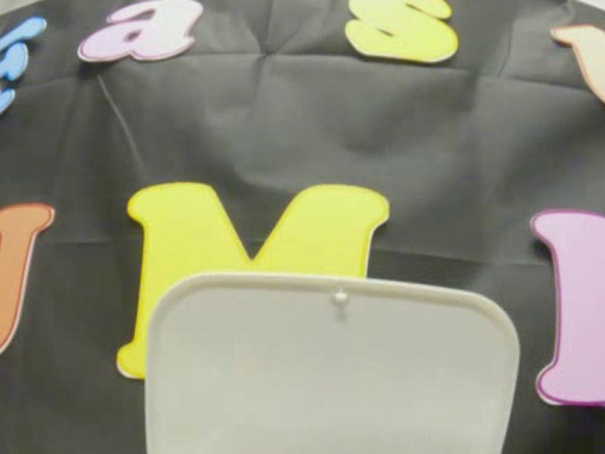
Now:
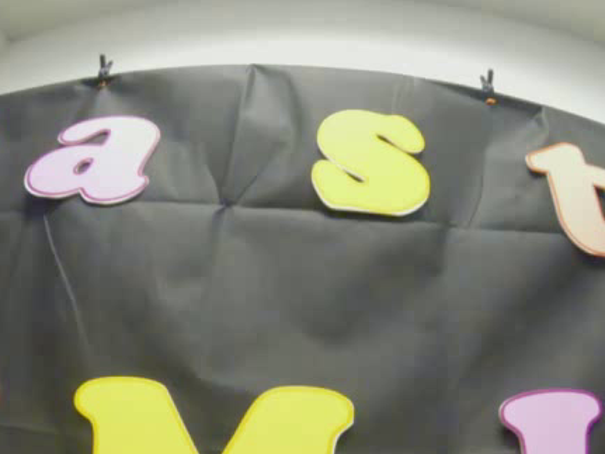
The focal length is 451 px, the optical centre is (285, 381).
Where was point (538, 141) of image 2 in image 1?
[564, 21]
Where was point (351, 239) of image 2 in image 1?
[385, 78]
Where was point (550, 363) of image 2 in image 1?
[582, 193]
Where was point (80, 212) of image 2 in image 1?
[132, 68]
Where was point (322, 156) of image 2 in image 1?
[354, 17]
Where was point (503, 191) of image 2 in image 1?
[530, 54]
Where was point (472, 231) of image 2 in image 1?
[501, 80]
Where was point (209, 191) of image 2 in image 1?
[251, 45]
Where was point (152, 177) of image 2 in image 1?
[197, 38]
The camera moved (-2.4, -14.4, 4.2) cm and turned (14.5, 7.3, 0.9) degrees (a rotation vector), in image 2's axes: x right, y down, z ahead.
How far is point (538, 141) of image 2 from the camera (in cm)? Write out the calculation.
Same point in image 1: (564, 21)
Lens distortion: too large to triangulate
Depth ≈ 62.8 cm
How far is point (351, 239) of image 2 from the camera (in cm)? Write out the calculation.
Same point in image 1: (385, 78)
Lens distortion: too large to triangulate
Depth ≈ 59.6 cm
